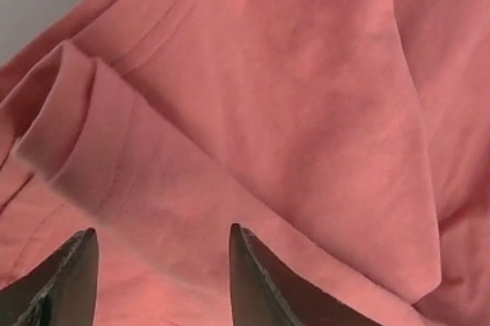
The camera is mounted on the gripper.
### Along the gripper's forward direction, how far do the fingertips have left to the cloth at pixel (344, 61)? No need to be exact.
108 mm

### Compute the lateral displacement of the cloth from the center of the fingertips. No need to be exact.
80 mm to the right

